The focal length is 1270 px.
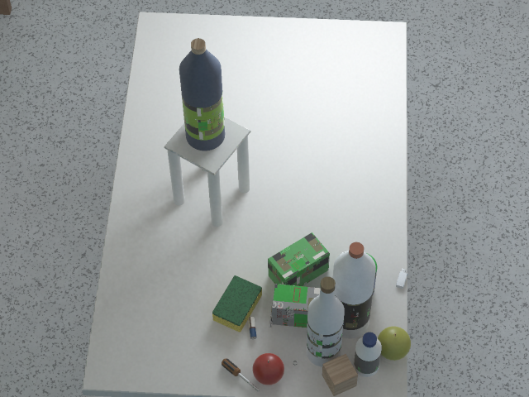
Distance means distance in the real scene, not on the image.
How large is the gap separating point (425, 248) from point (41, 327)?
3.802 feet

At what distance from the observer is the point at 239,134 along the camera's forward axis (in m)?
2.84

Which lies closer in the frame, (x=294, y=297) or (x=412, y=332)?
(x=294, y=297)

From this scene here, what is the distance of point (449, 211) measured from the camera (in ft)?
12.77

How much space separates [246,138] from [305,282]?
13.84 inches

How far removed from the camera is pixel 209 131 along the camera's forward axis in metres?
2.76

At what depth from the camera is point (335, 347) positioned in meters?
2.71

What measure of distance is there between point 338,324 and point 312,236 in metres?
0.30

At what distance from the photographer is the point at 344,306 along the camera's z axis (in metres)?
2.70

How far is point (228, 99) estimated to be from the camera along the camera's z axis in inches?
125.34

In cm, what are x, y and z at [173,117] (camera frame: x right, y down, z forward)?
(-22.7, -20.0, 315.4)

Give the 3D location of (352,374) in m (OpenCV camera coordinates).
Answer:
(0.187, 0.373, 2.701)

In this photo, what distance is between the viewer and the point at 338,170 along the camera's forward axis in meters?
3.06

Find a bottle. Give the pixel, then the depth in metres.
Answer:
[367,355], 2.681 metres

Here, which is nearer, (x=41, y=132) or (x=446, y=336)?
(x=446, y=336)

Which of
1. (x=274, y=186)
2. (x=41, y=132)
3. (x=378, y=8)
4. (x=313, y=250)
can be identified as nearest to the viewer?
(x=313, y=250)

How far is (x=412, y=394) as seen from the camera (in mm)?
3557

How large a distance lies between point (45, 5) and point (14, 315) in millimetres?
1208
